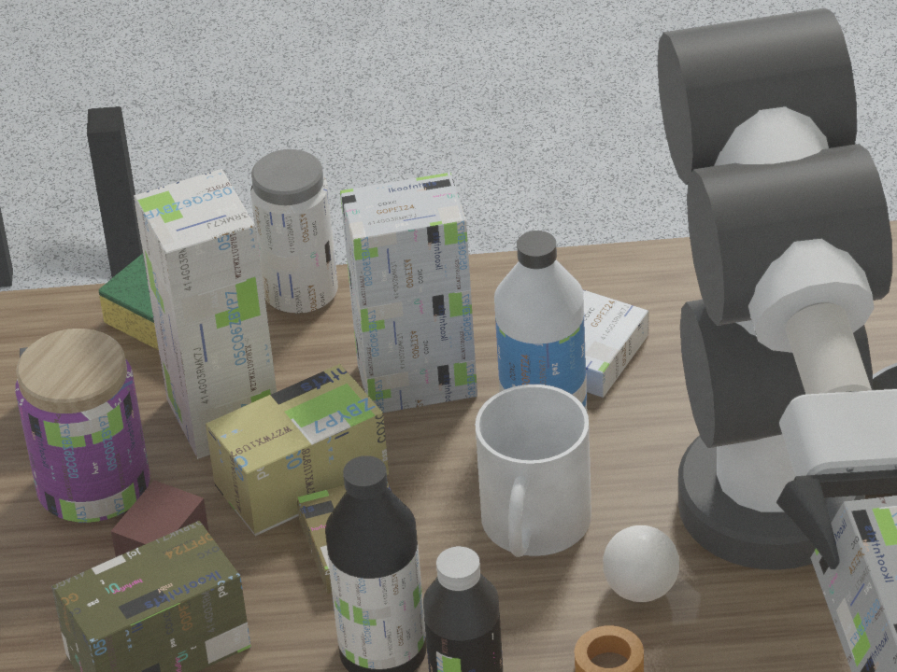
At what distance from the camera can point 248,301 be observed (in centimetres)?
223.5

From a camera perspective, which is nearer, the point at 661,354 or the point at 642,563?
the point at 642,563

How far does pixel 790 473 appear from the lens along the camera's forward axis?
2168mm

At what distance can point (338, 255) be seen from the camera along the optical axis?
12.721ft

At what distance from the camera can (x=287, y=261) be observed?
7.856 ft

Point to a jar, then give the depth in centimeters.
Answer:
(81, 425), 219.7 centimeters

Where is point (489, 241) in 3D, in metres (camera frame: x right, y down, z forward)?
(0.054, -0.125, 3.882)

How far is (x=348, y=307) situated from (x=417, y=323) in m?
0.17

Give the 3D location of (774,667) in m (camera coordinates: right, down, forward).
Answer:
(0.236, 0.241, 2.127)

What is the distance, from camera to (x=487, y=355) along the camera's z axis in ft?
7.84

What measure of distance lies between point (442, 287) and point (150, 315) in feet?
0.88

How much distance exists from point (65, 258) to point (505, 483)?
71.77 inches

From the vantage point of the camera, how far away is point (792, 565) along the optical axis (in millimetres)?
2191

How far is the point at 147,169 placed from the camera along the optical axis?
403.3 cm

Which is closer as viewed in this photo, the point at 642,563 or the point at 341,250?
the point at 642,563

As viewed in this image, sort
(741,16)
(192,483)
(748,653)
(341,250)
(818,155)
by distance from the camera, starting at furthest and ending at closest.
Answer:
(741,16)
(341,250)
(192,483)
(748,653)
(818,155)

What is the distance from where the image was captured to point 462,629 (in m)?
2.05

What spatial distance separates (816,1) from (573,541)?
7.069 ft
